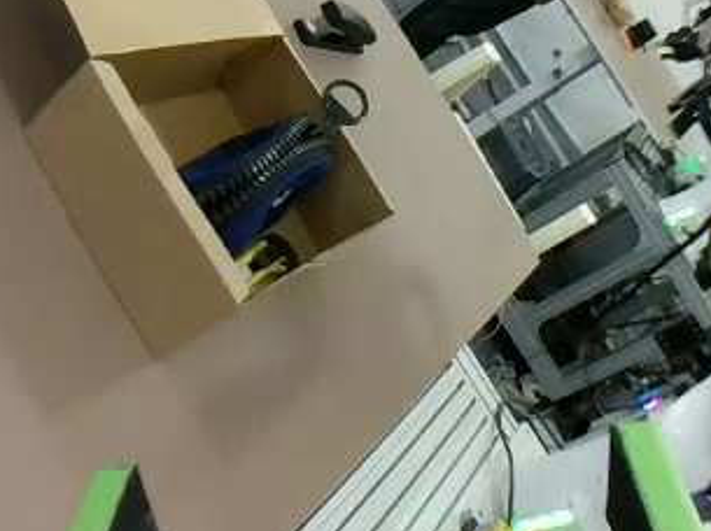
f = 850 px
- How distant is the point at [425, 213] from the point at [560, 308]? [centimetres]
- 177.5 cm
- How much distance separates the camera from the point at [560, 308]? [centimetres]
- 261.4 cm
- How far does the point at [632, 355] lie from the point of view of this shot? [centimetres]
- 267.4 cm
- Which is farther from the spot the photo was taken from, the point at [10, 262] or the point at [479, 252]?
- The point at [479, 252]
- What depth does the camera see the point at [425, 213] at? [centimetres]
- 94.4 cm
